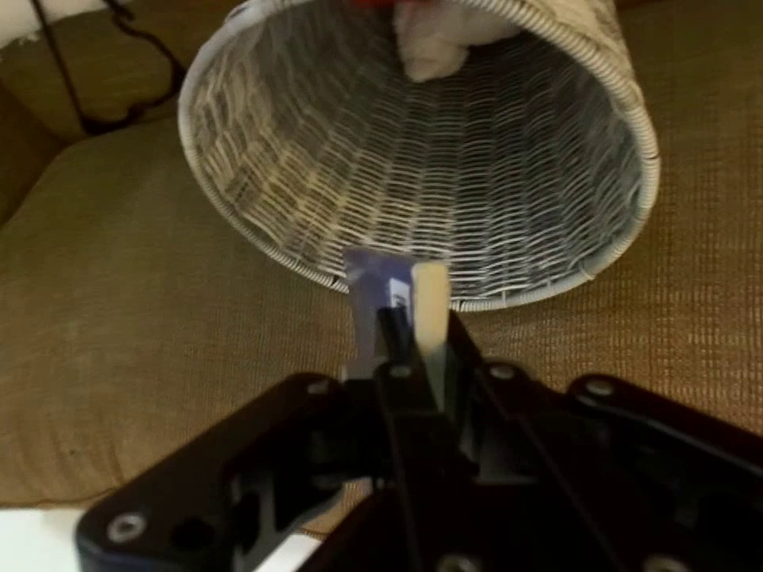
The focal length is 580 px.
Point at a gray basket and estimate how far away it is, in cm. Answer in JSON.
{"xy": [479, 169], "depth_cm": 49.2}
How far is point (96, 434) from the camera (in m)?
0.578
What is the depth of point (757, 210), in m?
0.375
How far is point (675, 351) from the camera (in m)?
0.383
